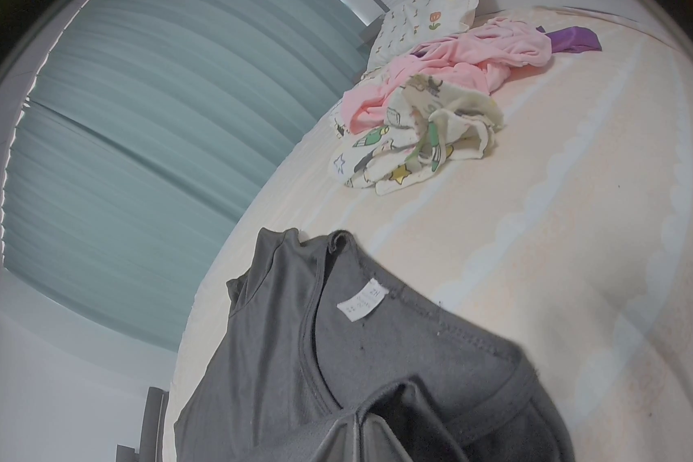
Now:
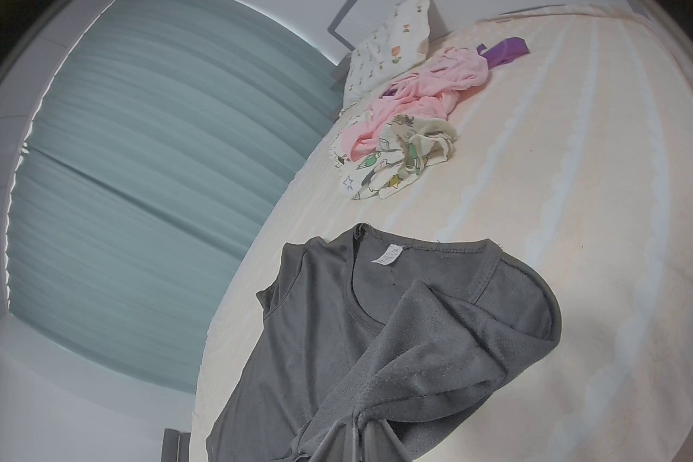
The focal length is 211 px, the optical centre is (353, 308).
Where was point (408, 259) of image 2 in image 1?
[390, 315]
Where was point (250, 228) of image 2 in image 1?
[249, 190]
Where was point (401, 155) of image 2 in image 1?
[414, 137]
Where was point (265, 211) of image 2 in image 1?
[267, 173]
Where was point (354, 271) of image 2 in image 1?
[320, 301]
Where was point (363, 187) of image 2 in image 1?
[357, 173]
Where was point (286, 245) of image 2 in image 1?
[263, 230]
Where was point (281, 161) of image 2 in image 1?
[292, 121]
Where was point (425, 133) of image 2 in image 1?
[457, 110]
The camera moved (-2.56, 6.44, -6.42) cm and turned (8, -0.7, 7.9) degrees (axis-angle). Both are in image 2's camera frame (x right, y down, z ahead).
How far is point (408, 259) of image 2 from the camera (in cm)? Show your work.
Same point in image 1: (390, 315)
Lens distortion: small
Corrected for the turn = (390, 315) rotated by (-8, 0.7, -7.9) degrees = (396, 339)
Shift in y = 339 − 259 = 80 px
Pixels from centre = 339 − 308 = 31 px
Depth = (focal length × move down − pixels from centre × move ahead) / shift = (211 × 6.44 − 31 × (-6.42)) / 80 = (1358.84 − (-199.02)) / 80 = 1557.86 / 80 = 19.5 cm
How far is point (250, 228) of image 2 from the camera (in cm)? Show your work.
Same point in image 1: (249, 190)
Lens distortion: too large to triangulate
Depth by eye ≈ 143.5 cm
